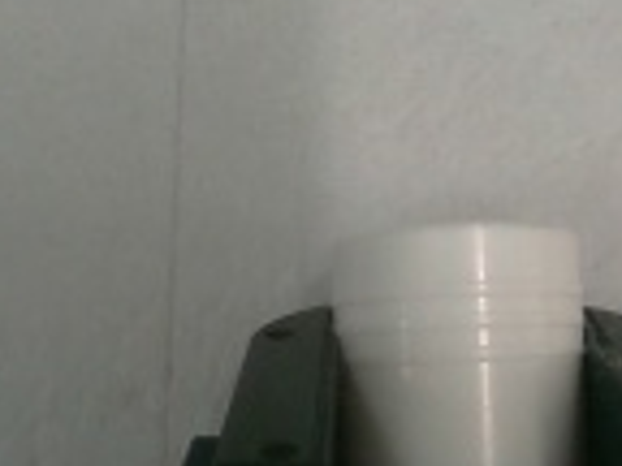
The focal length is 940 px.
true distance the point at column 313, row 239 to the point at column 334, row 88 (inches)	0.7
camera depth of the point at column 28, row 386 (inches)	4.3
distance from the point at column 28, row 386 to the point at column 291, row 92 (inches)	1.8
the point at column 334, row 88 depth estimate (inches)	4.4
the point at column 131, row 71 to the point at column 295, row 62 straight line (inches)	0.8
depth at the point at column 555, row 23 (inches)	4.4
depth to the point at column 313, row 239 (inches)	4.3
